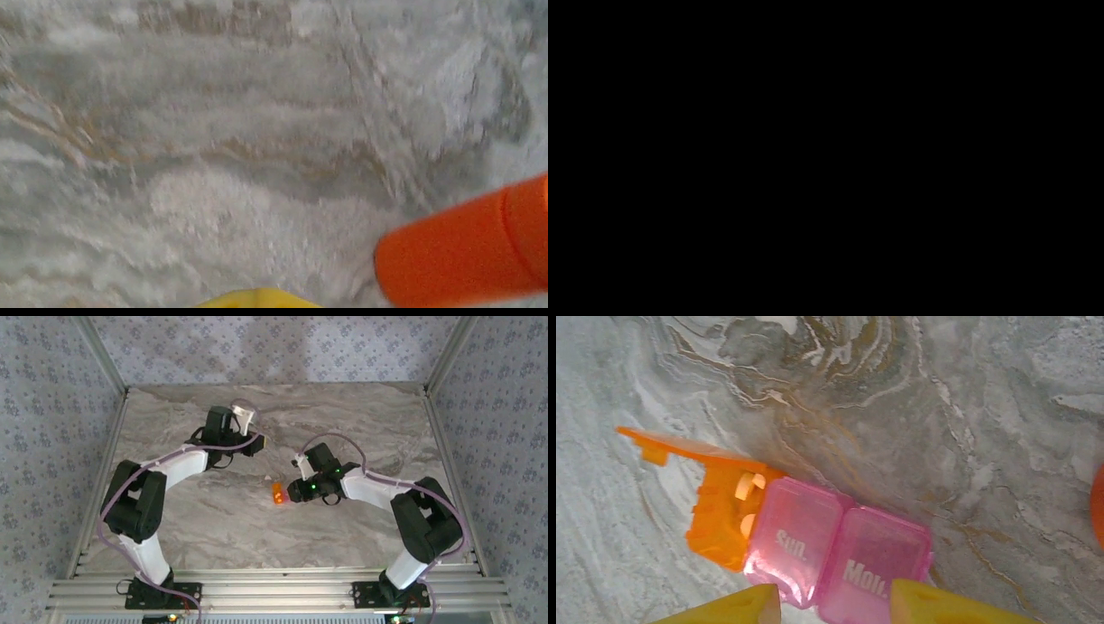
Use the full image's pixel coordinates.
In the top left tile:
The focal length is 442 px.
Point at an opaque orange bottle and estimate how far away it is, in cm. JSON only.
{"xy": [484, 243], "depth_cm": 20.5}
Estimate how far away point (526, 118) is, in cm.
42.6
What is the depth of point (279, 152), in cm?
27.1
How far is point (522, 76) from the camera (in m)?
0.459
